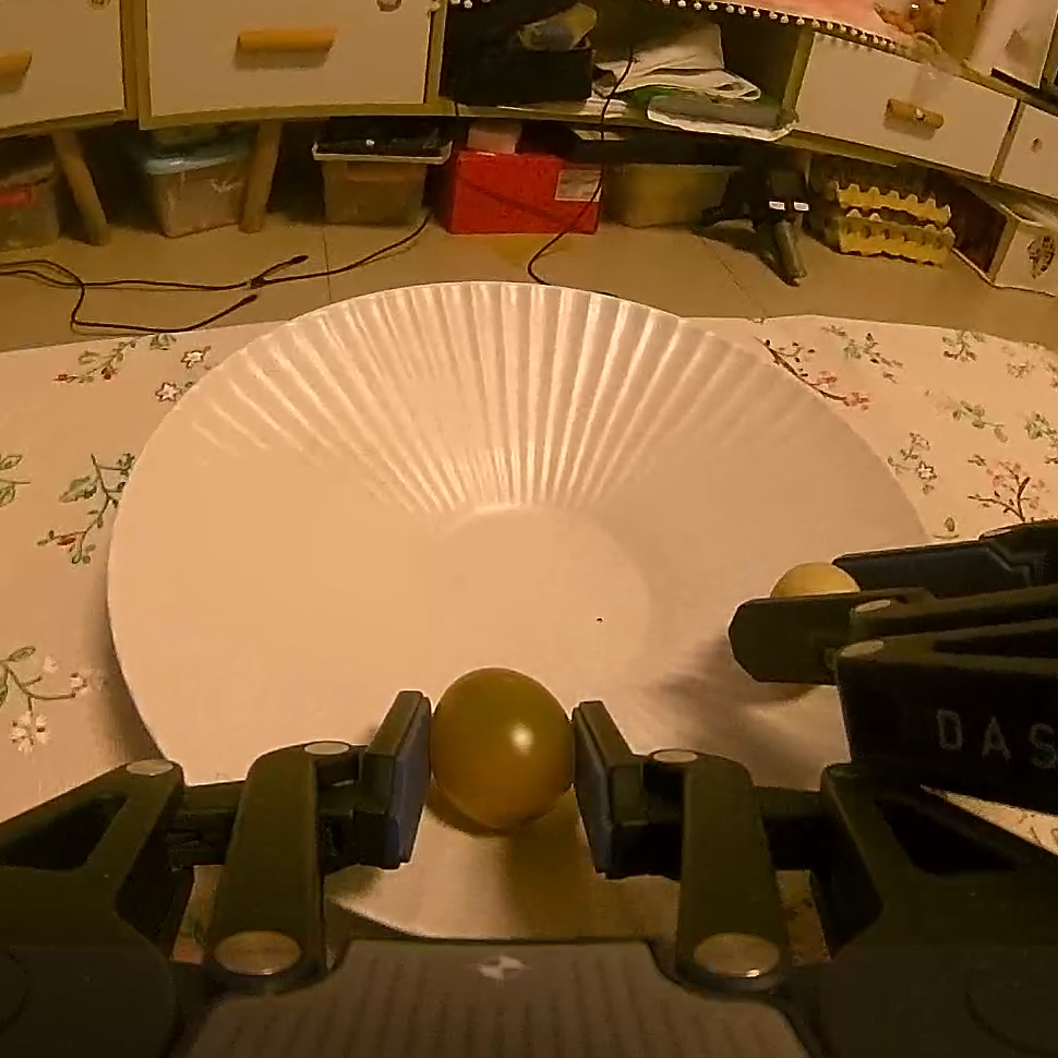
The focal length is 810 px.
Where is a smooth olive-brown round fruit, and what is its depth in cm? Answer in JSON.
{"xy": [500, 750], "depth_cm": 12.5}
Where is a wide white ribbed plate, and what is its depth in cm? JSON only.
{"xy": [437, 440], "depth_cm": 21.0}
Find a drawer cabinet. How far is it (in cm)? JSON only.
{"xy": [285, 36], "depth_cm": 72.4}
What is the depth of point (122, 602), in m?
0.14
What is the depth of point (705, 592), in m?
0.19
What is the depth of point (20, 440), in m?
0.21
